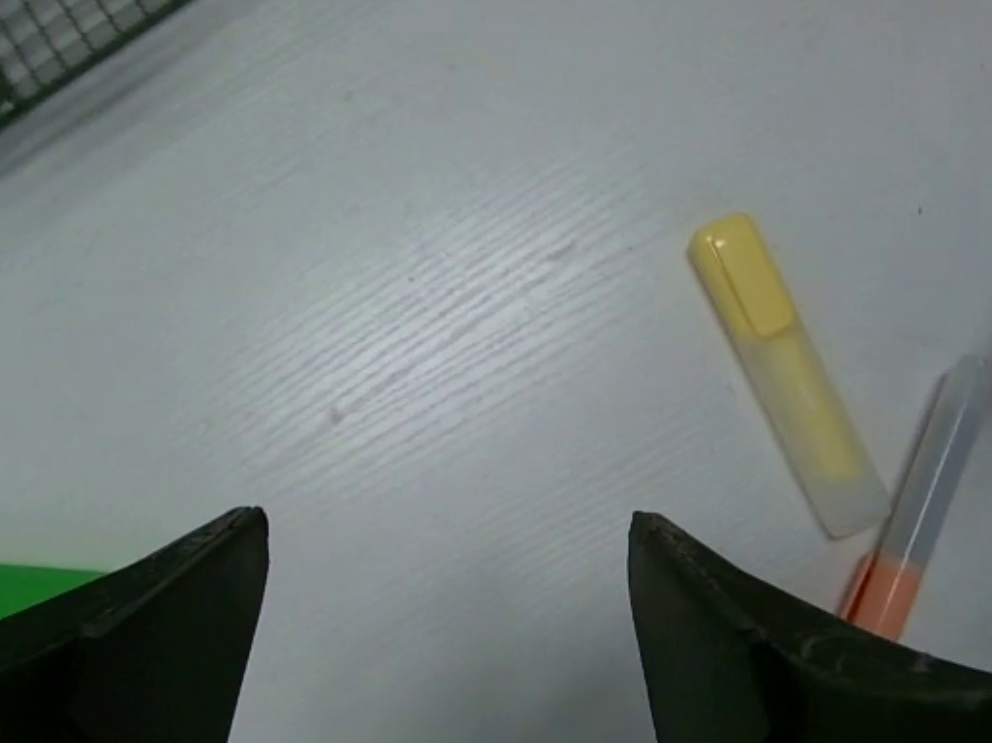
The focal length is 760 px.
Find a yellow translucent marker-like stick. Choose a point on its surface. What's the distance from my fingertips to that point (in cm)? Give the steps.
Where the fingertips would meet: at (443, 528), depth ≈ 14.9 cm
Yellow translucent marker-like stick: at (737, 269), depth ≈ 26.0 cm
Forward = object depth − fingertip depth = 26.0 − 14.9 = 11.1 cm
Right of the fingertips ≈ 9.7 cm
Down from the fingertips ≈ -7.6 cm
Straight-line distance = √(forward² + right² + down²) = √(11.1² + 9.7² + (-7.6)²) = 16.6 cm
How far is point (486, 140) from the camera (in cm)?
28.2
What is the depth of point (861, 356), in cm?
26.9
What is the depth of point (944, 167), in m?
0.27
